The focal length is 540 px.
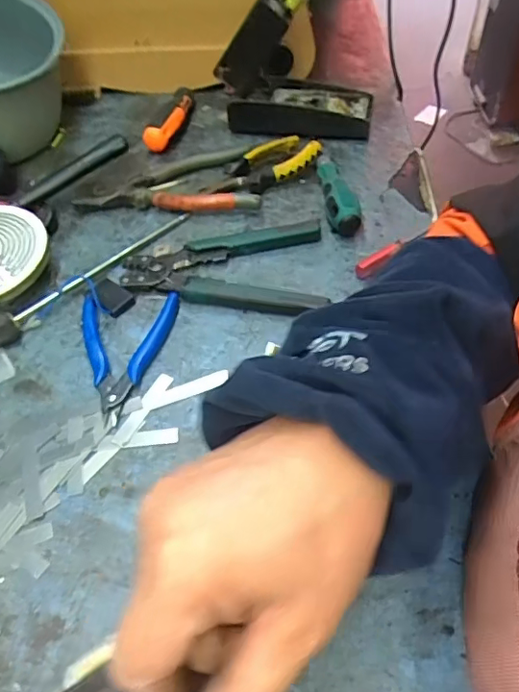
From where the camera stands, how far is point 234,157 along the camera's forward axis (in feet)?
1.915

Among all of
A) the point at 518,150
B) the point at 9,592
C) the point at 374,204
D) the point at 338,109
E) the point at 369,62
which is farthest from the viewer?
the point at 518,150

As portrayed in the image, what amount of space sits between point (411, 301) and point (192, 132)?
18.99 inches

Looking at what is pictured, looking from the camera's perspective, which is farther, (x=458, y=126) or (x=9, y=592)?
(x=458, y=126)

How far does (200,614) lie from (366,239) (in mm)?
401

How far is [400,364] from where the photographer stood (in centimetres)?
22.7

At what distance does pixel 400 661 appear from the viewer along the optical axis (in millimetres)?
295

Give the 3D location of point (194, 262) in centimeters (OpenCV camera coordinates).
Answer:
(-5.9, -7.5, 48.4)

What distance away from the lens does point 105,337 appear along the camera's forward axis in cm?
44.8

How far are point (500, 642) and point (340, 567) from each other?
0.345 feet

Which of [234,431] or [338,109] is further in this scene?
[338,109]

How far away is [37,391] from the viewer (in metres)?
0.418

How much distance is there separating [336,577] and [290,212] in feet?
1.337

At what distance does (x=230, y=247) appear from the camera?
489mm

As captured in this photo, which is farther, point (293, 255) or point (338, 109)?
point (338, 109)

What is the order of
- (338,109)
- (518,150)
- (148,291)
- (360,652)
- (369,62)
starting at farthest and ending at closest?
(518,150), (369,62), (338,109), (148,291), (360,652)

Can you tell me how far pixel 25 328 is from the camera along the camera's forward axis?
45.3 cm

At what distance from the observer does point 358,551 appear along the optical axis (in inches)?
7.68

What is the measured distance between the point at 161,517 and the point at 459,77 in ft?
9.039

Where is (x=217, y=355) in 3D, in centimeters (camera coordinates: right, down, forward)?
(-3.4, 0.7, 43.1)

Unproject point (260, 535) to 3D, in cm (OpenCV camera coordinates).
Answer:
(0.0, 6.5, 18.3)

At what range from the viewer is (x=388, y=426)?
0.208 metres

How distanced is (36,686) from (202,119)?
0.599 m
